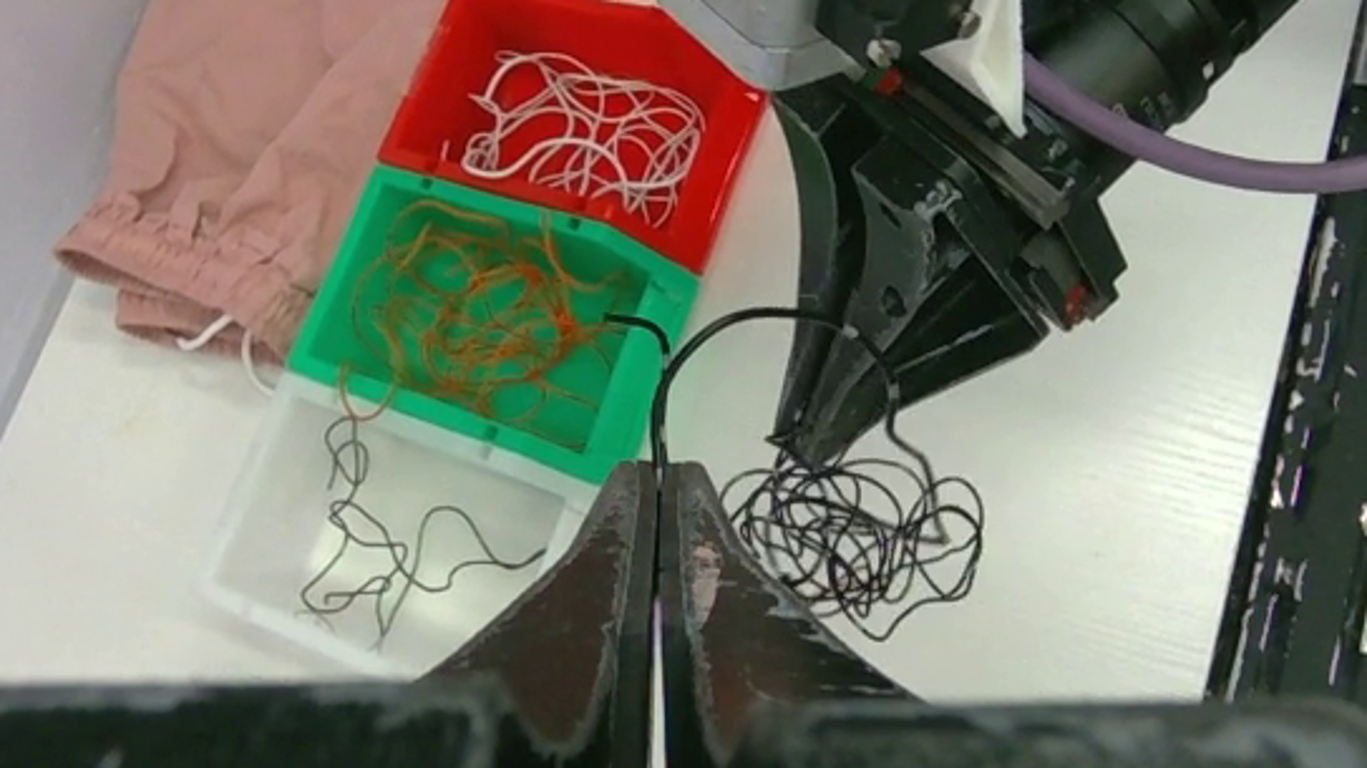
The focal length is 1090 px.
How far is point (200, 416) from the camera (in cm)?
65.6
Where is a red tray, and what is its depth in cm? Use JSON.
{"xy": [504, 16], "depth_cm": 61.1}
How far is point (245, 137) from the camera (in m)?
0.682
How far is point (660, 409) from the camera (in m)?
0.572
